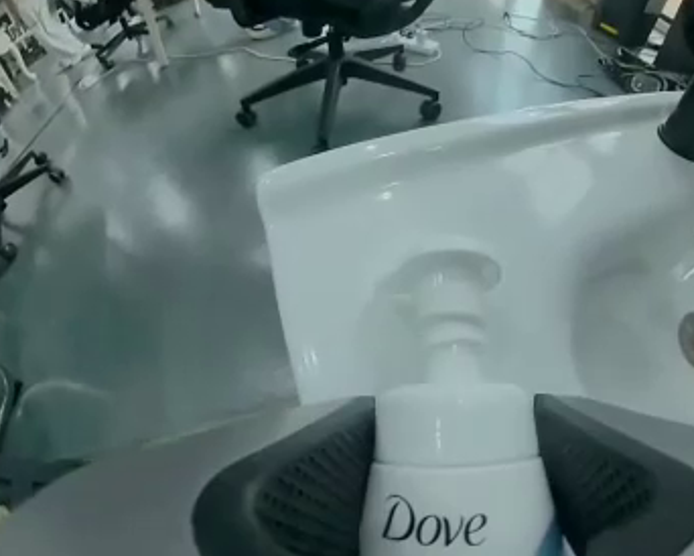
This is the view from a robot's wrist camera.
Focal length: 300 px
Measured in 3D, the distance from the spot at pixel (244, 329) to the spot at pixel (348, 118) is 75.5 cm.
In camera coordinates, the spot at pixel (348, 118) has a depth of 102.6 cm.
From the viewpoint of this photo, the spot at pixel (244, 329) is 77.4 cm away.
